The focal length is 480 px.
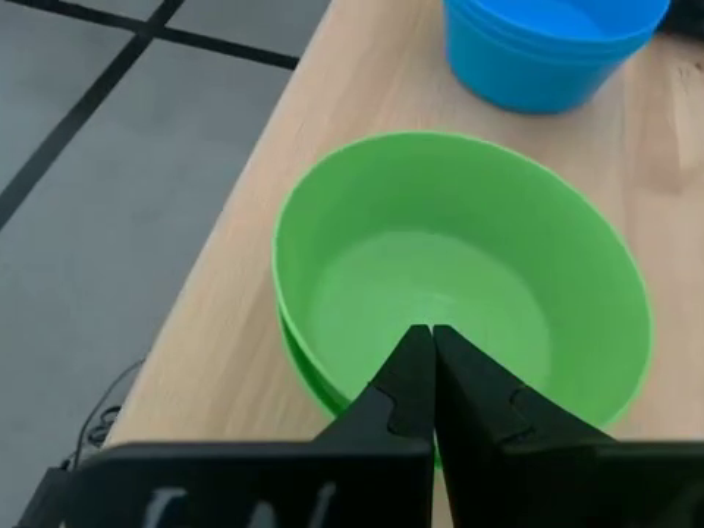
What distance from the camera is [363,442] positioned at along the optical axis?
0.190 ft

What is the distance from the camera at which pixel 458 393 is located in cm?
7.3

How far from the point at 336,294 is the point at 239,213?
0.262 ft

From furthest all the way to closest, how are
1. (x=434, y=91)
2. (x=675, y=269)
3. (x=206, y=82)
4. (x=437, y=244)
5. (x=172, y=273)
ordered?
(x=206, y=82), (x=172, y=273), (x=675, y=269), (x=434, y=91), (x=437, y=244)

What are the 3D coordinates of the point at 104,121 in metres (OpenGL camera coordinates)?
(-0.787, 0.457, -1.584)

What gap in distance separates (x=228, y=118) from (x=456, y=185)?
1.550 meters

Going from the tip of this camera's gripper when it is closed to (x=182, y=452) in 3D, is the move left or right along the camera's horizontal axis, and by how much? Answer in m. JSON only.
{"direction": "left", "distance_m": 0.032}

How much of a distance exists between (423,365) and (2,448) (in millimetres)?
1337

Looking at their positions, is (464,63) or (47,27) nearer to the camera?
(464,63)

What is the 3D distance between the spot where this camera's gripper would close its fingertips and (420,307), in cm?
7.6

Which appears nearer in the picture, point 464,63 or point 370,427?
point 370,427

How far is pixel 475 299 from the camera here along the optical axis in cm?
18.5

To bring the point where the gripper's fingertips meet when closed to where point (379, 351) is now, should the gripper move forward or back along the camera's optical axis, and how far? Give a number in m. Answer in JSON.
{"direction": "forward", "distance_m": 0.063}

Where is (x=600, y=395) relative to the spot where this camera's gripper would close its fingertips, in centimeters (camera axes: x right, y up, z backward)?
(5.7, -2.0, -3.1)

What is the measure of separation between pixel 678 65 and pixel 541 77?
0.427 meters

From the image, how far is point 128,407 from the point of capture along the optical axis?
0.187 meters

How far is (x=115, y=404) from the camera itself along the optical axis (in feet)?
3.751

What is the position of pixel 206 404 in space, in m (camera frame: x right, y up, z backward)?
(-0.056, -0.054, -0.188)

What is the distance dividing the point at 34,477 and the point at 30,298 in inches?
17.62

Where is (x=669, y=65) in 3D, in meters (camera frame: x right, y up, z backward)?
(0.372, 0.233, -0.525)

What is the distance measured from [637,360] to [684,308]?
11.96 inches

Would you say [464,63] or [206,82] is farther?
[206,82]

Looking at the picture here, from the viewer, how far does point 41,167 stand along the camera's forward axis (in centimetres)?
148.3

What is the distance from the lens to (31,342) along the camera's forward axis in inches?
47.92

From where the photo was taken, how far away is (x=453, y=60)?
0.905 feet

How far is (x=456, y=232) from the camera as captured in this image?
0.195 meters

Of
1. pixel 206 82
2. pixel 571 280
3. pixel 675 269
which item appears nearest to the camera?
pixel 571 280
